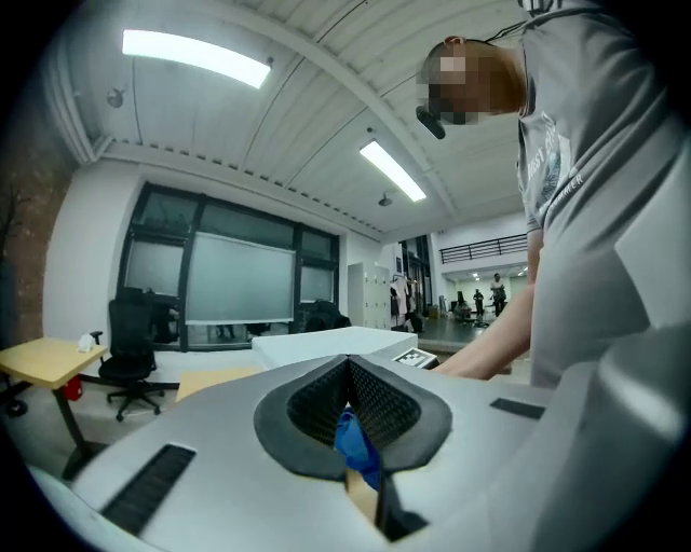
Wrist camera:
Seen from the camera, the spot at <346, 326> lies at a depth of 167.7 centimetres.
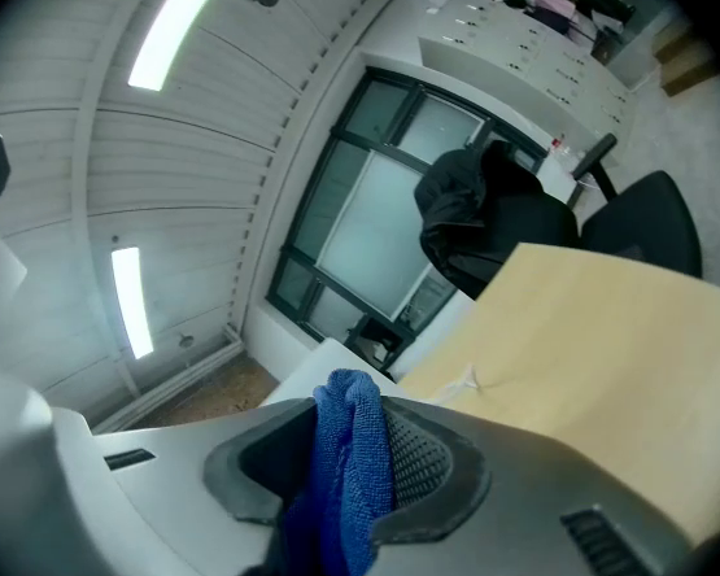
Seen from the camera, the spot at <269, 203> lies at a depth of 236.2 centimetres.
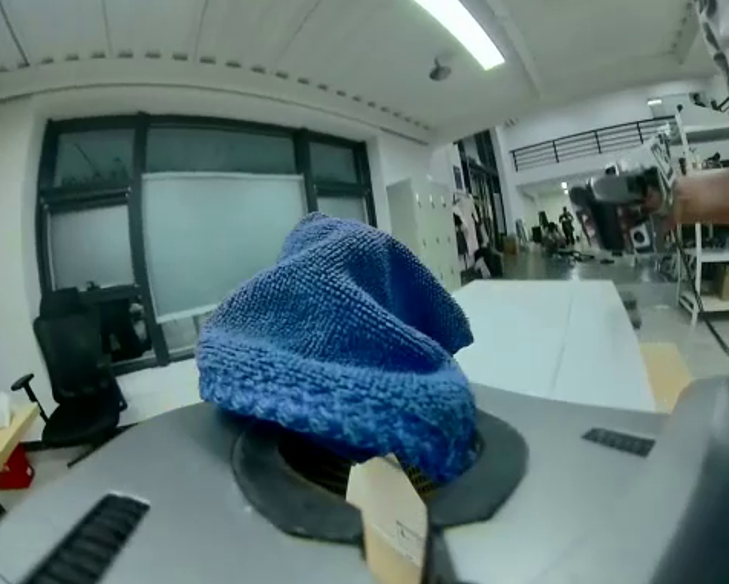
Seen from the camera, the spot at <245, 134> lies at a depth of 217.5 centimetres.
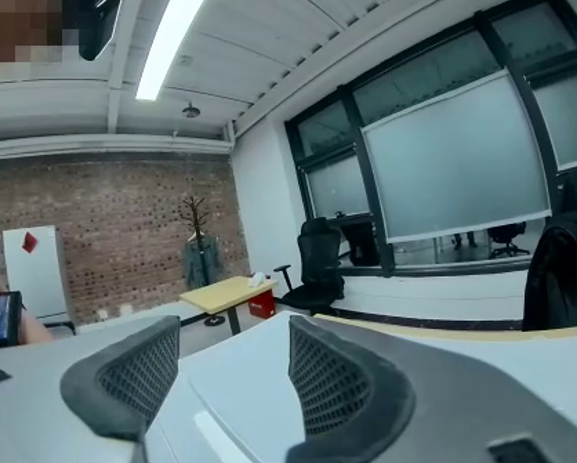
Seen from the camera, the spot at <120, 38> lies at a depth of 89.1 centimetres.
